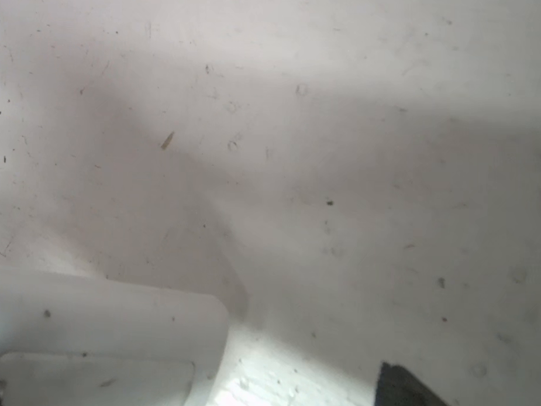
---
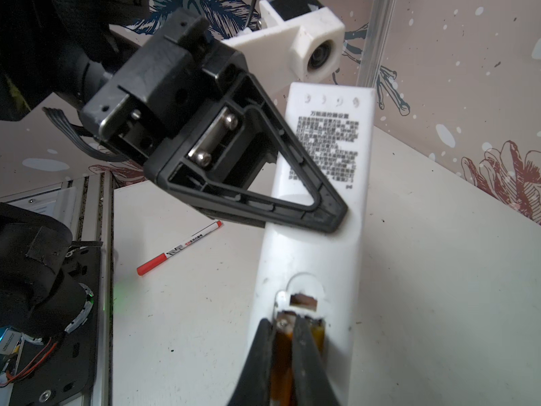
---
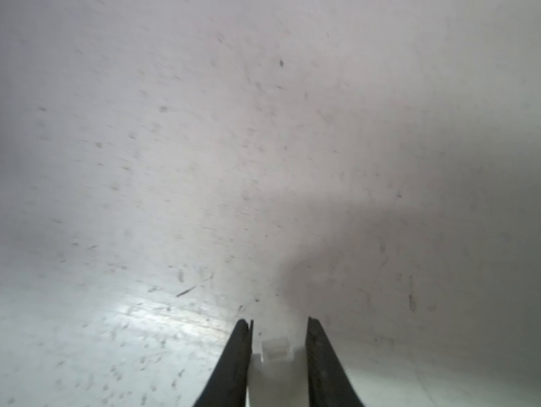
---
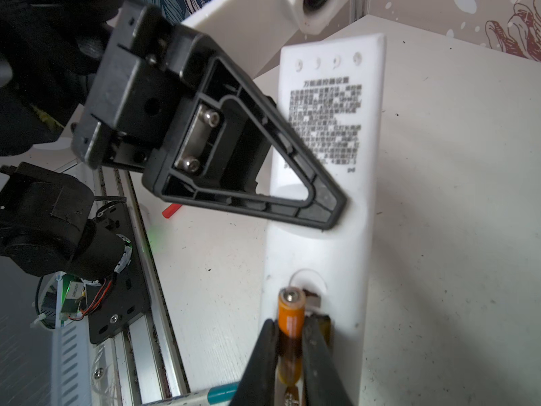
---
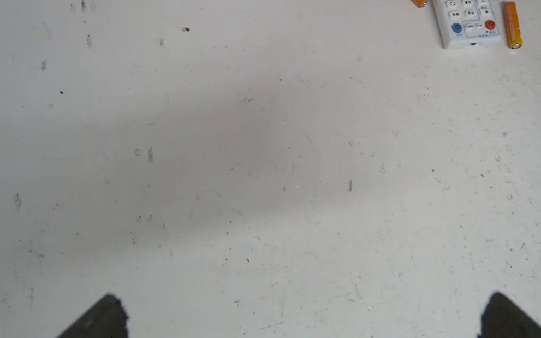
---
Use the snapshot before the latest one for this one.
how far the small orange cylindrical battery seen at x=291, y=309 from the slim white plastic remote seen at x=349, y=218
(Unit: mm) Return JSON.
{"value_mm": 40}
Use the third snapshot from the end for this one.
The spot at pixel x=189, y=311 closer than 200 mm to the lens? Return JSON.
{"value": true}
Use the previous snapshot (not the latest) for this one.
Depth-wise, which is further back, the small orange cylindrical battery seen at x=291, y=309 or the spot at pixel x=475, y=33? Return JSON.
{"value": "spot at pixel x=475, y=33"}
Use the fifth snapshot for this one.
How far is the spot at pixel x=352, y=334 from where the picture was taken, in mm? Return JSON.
{"value_mm": 270}
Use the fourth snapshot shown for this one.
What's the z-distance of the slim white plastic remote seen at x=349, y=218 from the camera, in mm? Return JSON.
{"value_mm": 92}
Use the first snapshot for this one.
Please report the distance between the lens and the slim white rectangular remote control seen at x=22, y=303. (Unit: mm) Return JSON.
{"value_mm": 91}
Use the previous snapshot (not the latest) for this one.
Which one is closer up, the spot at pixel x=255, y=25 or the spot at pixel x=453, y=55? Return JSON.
{"value": "spot at pixel x=255, y=25"}
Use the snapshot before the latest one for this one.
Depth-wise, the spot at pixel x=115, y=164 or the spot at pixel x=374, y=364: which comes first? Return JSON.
{"value": "spot at pixel x=115, y=164"}
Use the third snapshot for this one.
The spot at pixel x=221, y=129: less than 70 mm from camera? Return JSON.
{"value": false}
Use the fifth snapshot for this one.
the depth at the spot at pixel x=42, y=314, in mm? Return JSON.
{"value_mm": 283}
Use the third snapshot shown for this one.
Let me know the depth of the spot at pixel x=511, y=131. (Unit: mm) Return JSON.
{"value_mm": 119}
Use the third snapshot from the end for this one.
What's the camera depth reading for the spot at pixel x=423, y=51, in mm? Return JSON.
{"value_mm": 123}
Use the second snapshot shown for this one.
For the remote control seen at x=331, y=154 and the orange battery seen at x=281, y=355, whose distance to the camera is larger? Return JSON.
{"value": "remote control"}
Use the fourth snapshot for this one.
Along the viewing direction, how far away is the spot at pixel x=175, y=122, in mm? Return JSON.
{"value_mm": 103}
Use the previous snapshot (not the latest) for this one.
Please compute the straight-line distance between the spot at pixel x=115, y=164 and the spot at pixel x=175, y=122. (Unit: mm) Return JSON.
{"value_mm": 32}
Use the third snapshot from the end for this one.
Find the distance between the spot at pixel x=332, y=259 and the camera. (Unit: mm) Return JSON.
{"value_mm": 122}
